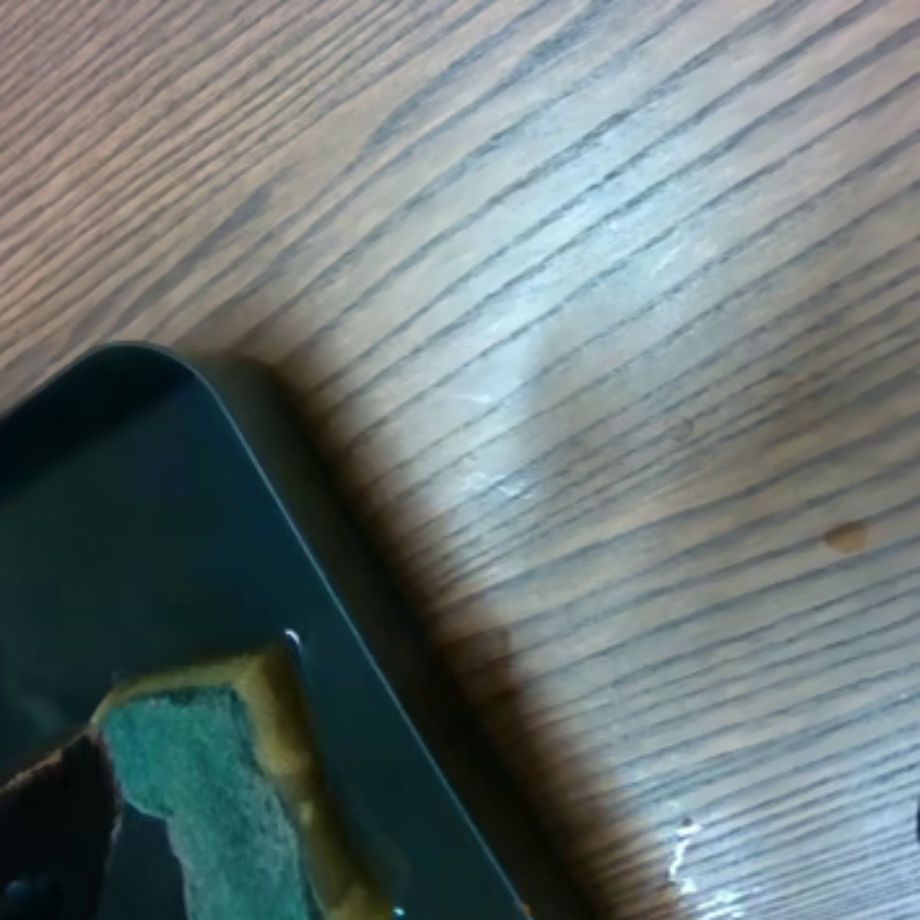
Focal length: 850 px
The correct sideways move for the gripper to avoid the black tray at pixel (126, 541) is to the right.
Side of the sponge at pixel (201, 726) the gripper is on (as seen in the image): right
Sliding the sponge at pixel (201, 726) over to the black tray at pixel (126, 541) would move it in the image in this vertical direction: up.
